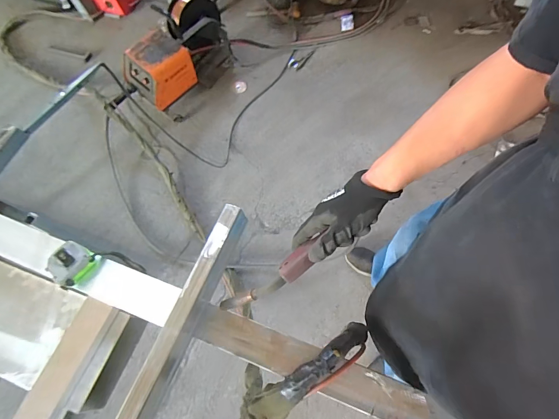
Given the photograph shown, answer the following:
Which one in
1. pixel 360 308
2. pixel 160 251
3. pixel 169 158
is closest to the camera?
pixel 360 308

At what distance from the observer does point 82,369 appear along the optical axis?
52.4 centimetres

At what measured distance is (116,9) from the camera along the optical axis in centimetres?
194.1

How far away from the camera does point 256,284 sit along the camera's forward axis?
1402 millimetres

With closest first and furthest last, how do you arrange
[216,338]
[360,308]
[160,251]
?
[216,338]
[360,308]
[160,251]

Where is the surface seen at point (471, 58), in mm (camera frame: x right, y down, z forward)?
(956, -753, 1664)

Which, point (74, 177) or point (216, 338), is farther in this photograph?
point (74, 177)

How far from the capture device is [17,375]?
1.758ft

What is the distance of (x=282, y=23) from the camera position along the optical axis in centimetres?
189.9

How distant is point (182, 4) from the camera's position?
1533mm

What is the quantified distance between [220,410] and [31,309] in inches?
33.57

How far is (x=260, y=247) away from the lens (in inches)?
56.71

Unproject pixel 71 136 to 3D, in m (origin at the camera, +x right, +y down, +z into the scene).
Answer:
(-1.000, -0.354, 1.726)

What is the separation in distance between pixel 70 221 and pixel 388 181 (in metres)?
1.500

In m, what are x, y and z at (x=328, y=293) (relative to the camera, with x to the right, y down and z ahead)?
(0.195, 0.327, 1.340)

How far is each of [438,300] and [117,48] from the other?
2.154m

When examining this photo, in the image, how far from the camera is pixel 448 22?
1794 millimetres

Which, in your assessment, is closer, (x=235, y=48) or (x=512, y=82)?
(x=512, y=82)

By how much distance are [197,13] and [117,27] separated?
0.711m

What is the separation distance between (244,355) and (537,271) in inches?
16.37

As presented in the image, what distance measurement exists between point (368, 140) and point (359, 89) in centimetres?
29.7

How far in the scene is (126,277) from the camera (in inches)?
22.05
